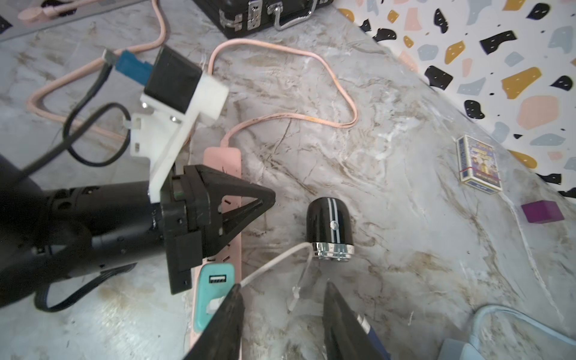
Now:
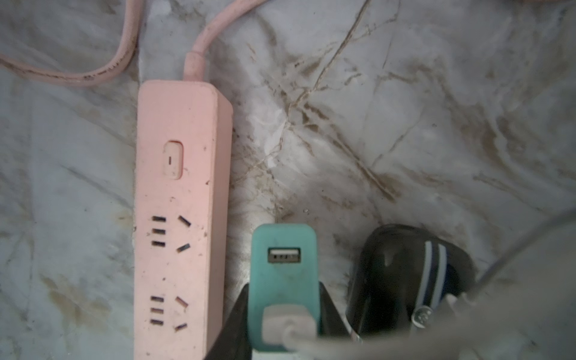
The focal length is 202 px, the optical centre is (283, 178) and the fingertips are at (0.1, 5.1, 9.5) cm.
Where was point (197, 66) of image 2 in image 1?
[226, 144]
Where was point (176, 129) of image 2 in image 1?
[223, 163]
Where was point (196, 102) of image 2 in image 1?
[231, 153]
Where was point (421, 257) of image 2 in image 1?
[327, 203]
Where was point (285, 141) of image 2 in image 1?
[264, 174]
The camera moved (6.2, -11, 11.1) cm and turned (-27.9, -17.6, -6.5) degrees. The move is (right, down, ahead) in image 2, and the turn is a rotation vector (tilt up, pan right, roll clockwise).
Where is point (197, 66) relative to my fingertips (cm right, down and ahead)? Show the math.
Match in image 1: (226, 144)
Lens distortion: small
Without the rotation = (226, 144) rotated by (27.9, 17.6, 6.5) degrees = (296, 23)
Shift in x = 296 − 197 = 99 px
Pixels from centre = 296 − 283 = 13 px
Depth = (focal length × move right − pixels from centre × move ahead) ÷ shift = (202 × 6.2 − 13 × 11.1) ÷ 99 = (1252.4 − 144.3) ÷ 99 = 1108.1 ÷ 99 = 11.2 cm
Right of the camera ≈ -4.8 cm
Down from the camera ≈ -5.8 cm
From the fingertips = (right, down, depth) − fingertips = (-4.8, -5.8, 11.2) − (0.1, 5.1, 9.5) = (-4.9, -10.9, 1.7) cm
Would the fingertips close on that exact spot? no
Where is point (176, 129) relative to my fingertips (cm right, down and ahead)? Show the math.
Match in image 1: (223, 163)
Lens distortion: small
Without the rotation = (223, 163) rotated by (27.9, 17.6, 6.5) degrees = (292, 49)
Shift in x = 292 − 176 = 116 px
Pixels from centre = 292 − 283 = 9 px
Depth = (focal length × move right − pixels from centre × move ahead) ÷ shift = (202 × 6.2 − 9 × 11.1) ÷ 116 = (1252.4 − 99.9) ÷ 116 = 1152.5 ÷ 116 = 9.9 cm
Right of the camera = (x − centre x) × depth ÷ focal length = (176 − 283) × 9.9 ÷ 202 = -5.2 cm
Down from the camera = (y − centre y) × depth ÷ focal length = (129 − 178) × 9.9 ÷ 202 = -2.4 cm
From the fingertips = (right, down, depth) − fingertips = (-5.2, -2.4, 9.9) − (0.1, 5.1, 9.5) = (-5.3, -7.5, 0.4) cm
Would the fingertips close on that exact spot? no
